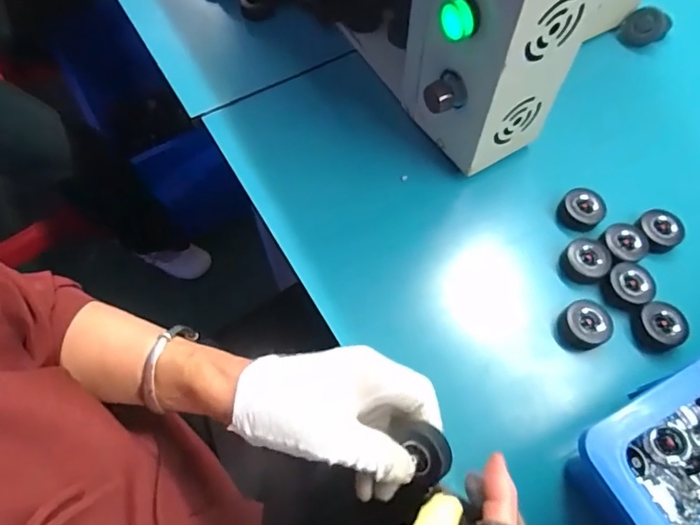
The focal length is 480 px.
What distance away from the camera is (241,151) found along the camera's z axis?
1.609 ft

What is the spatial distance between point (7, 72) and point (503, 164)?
88.7cm

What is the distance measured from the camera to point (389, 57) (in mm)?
506

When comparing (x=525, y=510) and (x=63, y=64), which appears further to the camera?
(x=63, y=64)

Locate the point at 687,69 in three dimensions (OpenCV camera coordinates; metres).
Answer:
(0.368, -0.210, 0.529)

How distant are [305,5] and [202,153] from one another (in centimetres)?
46.0

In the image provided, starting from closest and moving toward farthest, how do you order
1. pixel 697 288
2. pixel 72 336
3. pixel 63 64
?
pixel 72 336 → pixel 697 288 → pixel 63 64

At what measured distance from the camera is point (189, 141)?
0.907 m

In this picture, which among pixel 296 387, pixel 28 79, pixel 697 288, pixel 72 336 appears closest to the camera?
pixel 296 387

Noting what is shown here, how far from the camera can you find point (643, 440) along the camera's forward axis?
0.993 ft

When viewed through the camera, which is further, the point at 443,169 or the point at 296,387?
the point at 443,169

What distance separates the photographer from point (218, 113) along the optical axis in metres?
0.485

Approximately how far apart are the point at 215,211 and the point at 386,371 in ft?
2.365

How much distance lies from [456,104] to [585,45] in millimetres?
220

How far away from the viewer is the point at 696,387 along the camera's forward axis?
0.287 m

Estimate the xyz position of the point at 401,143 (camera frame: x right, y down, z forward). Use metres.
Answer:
(0.051, -0.120, 0.486)

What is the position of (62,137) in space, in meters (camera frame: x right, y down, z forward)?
(-0.475, -0.206, 0.800)

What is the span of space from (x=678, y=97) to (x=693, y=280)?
226 mm

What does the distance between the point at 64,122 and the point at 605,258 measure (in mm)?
830

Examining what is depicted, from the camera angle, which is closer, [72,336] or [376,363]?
[376,363]

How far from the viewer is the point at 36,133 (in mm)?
784

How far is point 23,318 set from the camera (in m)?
0.320

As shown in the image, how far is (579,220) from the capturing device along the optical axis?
429 mm
